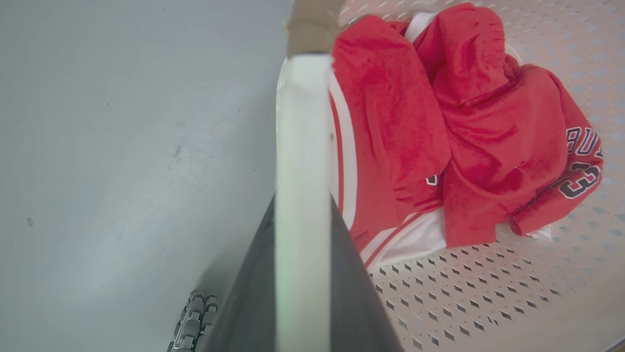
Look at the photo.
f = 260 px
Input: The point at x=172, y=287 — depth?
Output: approximately 0.229 meters
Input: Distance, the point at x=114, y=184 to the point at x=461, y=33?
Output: approximately 0.275 meters
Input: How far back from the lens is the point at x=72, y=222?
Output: approximately 0.200 meters
